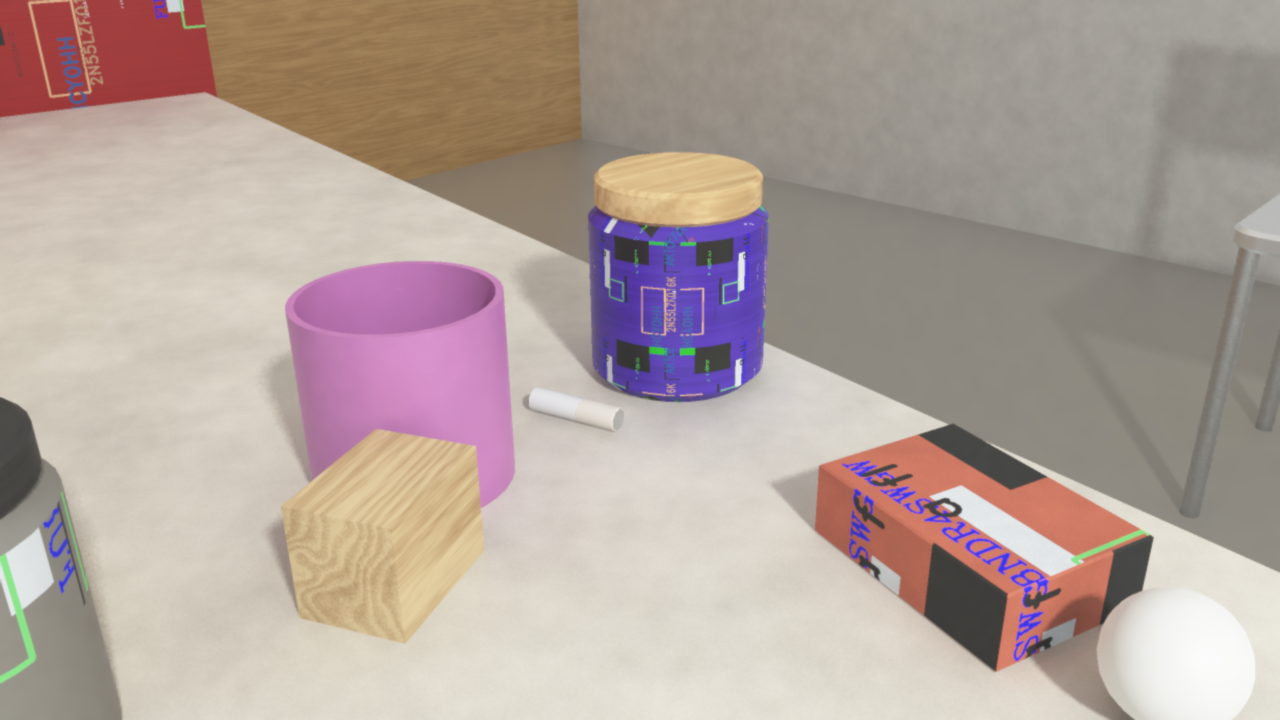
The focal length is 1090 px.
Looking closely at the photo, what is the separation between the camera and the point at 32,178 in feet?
2.886

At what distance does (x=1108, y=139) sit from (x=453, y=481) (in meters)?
2.771

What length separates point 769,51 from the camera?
3.386 m

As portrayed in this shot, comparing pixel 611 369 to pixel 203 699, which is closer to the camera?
pixel 203 699

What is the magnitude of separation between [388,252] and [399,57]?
2900 mm

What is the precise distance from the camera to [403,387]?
1.263ft

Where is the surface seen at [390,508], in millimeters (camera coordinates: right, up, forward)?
(-78, -46, 340)

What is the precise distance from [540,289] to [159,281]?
23.1 cm

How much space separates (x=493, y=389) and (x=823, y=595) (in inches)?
5.58

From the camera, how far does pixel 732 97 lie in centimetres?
354.0

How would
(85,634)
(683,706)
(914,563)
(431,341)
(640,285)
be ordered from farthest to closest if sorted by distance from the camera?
(640,285) > (431,341) > (914,563) > (683,706) > (85,634)

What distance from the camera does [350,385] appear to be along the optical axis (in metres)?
0.385

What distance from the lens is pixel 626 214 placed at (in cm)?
47.0

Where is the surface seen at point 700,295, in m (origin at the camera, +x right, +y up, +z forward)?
(0.026, 0.028, 0.475)

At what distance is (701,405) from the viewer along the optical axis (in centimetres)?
49.8

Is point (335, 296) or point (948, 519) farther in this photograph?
point (335, 296)

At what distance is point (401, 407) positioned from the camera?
388 mm
